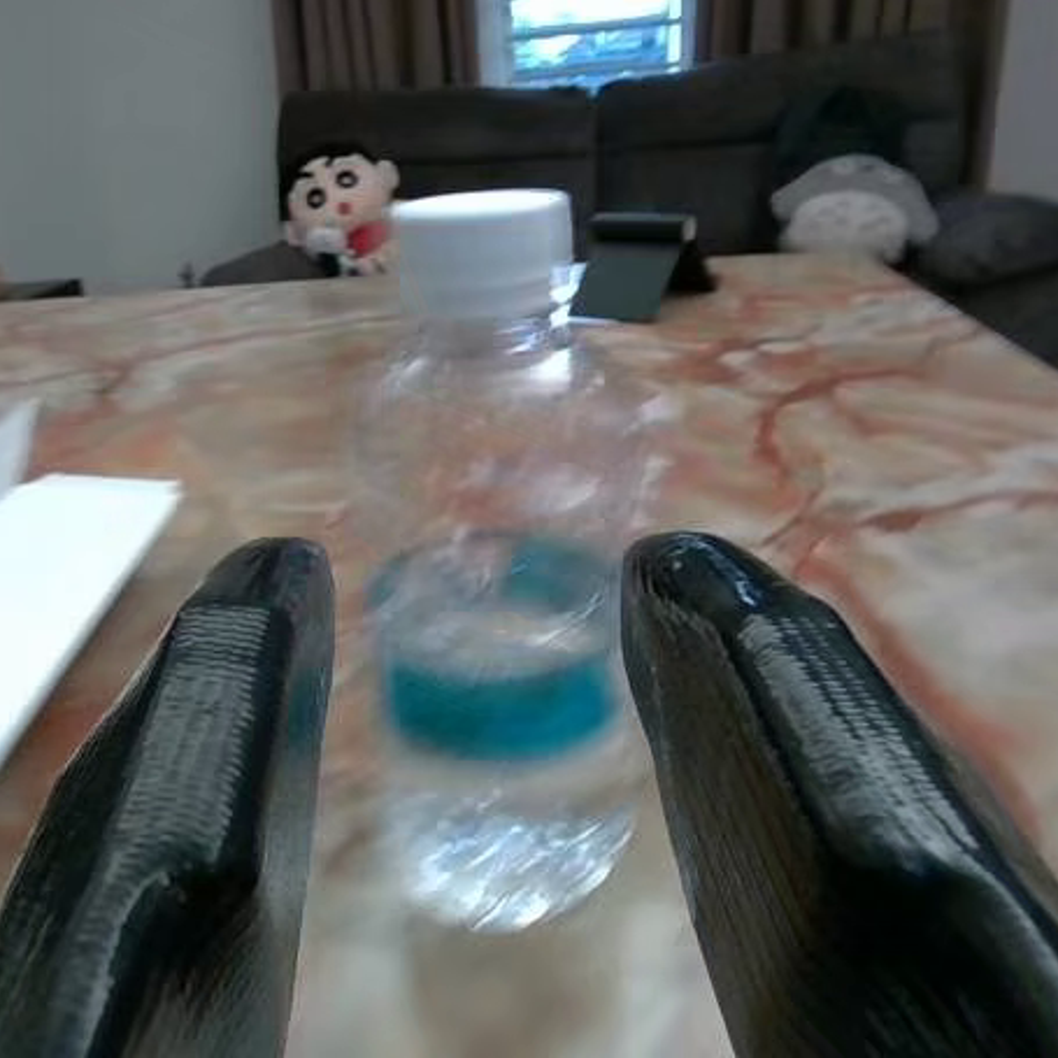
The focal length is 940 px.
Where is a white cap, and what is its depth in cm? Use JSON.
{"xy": [480, 254], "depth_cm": 15.2}
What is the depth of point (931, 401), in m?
0.442
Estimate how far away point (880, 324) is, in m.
0.571
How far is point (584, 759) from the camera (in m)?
0.180
